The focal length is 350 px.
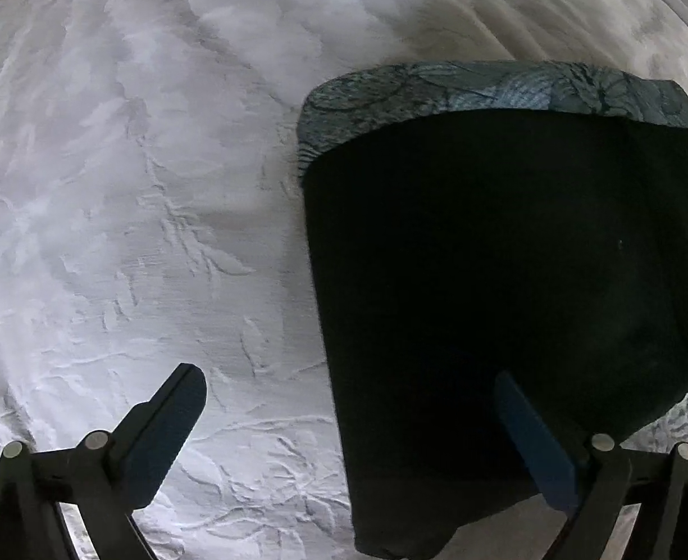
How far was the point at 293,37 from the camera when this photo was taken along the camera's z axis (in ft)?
0.579

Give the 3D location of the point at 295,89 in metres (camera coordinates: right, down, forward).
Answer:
(-0.028, -0.107, 0.172)

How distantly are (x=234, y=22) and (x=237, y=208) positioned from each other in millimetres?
138

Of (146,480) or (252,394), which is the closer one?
(146,480)

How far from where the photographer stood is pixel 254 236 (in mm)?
171

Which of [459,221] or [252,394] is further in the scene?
[252,394]

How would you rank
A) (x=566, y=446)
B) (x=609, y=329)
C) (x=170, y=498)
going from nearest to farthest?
(x=566, y=446) → (x=609, y=329) → (x=170, y=498)

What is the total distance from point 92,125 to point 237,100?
0.114m

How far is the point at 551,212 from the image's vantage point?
11.2 cm

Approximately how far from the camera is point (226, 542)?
0.152 m

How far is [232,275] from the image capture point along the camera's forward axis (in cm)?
17.0

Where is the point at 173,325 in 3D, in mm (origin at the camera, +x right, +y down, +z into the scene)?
(-91, 25, 168)

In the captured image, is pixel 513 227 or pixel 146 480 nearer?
pixel 146 480

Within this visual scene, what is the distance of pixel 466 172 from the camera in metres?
0.120

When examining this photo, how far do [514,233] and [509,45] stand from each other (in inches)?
6.45

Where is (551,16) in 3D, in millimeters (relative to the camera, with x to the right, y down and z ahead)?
(169, -211, 179)

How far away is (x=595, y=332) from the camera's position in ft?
0.341

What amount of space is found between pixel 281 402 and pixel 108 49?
28.9 cm

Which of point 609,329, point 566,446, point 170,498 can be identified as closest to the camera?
point 566,446

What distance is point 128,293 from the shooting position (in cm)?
16.7

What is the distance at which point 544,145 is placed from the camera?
0.116 meters

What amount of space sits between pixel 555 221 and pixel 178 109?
20.8cm

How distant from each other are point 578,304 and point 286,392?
0.138 m
